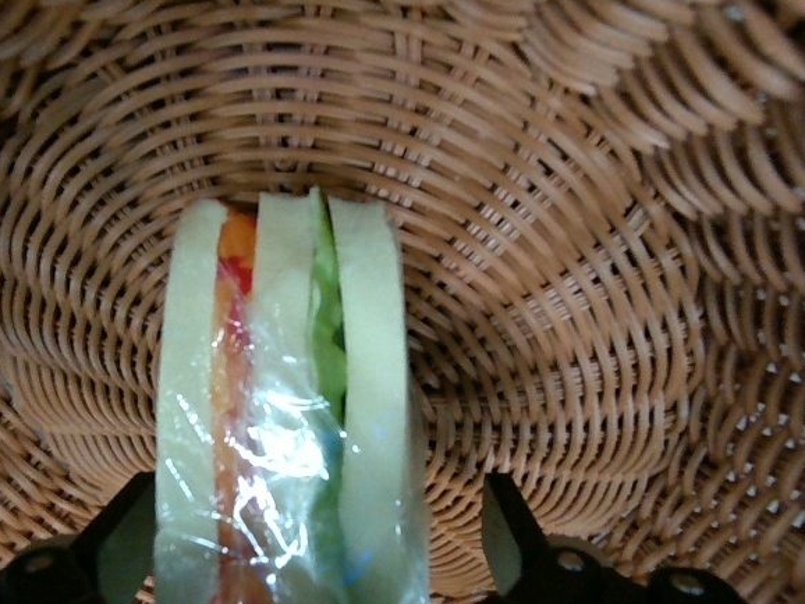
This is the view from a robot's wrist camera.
the sandwich @ [316, 546] depth from viewpoint: 101 millimeters
